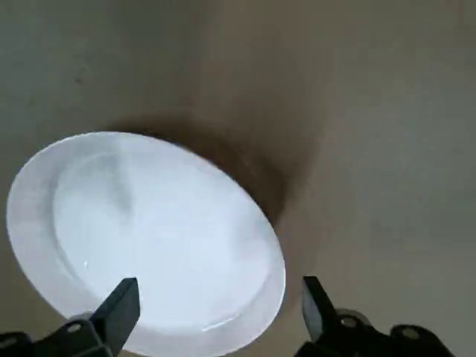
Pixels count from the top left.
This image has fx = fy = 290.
<question>Determine, in the wrist camera frame, whether the TCP must shift up or down to point straight at the round white plate at pixel 106,207.</question>
<answer>Shift up, then it points at the round white plate at pixel 106,207.</answer>
<question>The round white plate at pixel 106,207 - right of the hand or not? (Y/N)</question>
<answer>N</answer>
<question>Compute the distance along the gripper's forward axis from the finger tips to the round white plate at pixel 106,207.</question>
<answer>That'd be 42 mm.</answer>
